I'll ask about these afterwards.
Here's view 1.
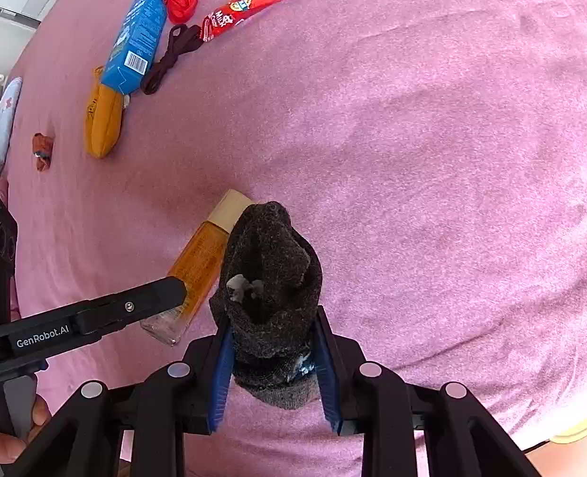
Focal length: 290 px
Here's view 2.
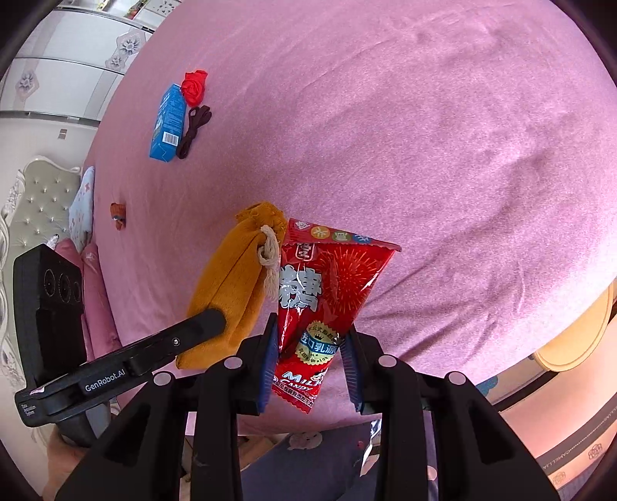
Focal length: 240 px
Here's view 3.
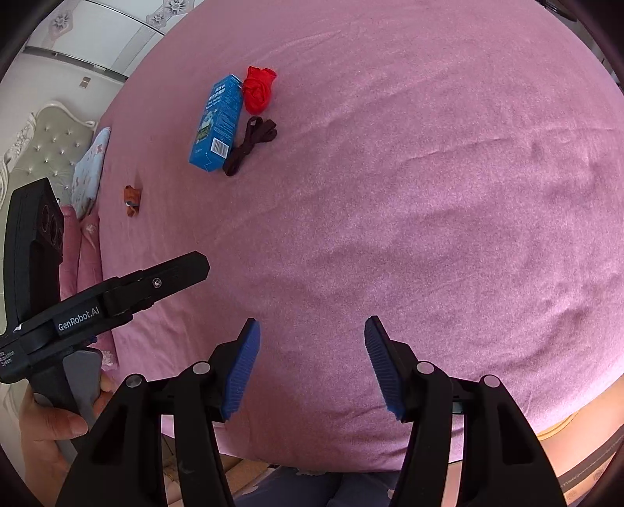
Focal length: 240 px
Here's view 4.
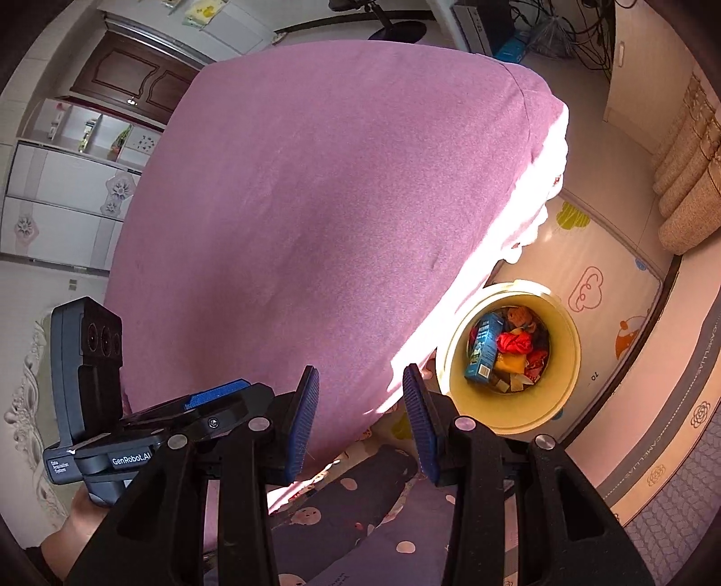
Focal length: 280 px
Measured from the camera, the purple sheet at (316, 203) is 35.6 centimeters away.
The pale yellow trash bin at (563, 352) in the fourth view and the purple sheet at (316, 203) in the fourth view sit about 54.7 centimeters from each other.
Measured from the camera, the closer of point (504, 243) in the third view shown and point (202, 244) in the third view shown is point (504, 243) in the third view shown.
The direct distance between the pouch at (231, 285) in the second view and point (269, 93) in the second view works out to 26.3 centimeters.
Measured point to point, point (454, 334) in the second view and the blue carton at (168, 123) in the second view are 50.4 centimeters apart.
